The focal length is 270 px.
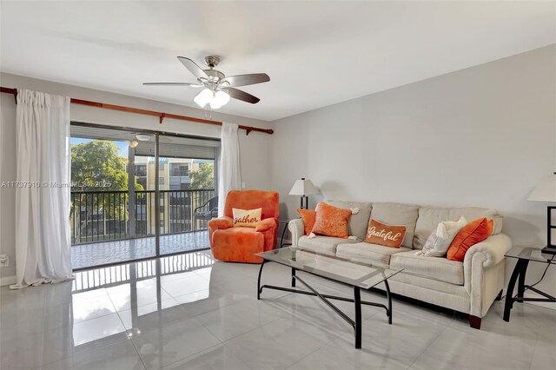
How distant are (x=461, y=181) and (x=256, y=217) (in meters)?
2.84

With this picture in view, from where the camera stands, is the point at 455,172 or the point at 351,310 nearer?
the point at 351,310

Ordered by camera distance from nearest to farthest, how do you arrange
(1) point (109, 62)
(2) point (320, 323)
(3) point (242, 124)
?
(2) point (320, 323) → (1) point (109, 62) → (3) point (242, 124)

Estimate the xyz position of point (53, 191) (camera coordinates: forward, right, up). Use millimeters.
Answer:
(3293, -2712, -79)

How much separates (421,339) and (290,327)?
0.99 metres

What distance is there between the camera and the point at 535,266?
2.61 m

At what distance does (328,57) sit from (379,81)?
97cm

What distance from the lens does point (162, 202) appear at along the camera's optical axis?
4562 millimetres

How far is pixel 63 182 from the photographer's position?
338 cm

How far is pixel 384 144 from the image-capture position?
373cm

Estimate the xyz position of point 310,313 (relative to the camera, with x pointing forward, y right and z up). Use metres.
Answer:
(2.47, 0.29, -1.16)

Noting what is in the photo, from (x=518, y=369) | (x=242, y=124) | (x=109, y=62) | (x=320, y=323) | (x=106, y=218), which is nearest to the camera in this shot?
(x=518, y=369)

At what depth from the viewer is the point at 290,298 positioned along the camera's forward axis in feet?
9.13

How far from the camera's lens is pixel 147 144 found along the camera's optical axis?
14.2 ft

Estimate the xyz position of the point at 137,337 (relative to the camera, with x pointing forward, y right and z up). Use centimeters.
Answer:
(208, -107, -116)

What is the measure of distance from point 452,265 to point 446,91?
200 cm

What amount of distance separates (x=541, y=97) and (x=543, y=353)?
86.3 inches

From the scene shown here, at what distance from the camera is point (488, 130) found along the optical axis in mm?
2855

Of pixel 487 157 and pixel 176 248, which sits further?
pixel 176 248

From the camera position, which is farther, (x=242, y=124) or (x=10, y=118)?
(x=242, y=124)

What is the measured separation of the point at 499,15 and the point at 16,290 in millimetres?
5262

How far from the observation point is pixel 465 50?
2609 mm

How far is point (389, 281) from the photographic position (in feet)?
8.82
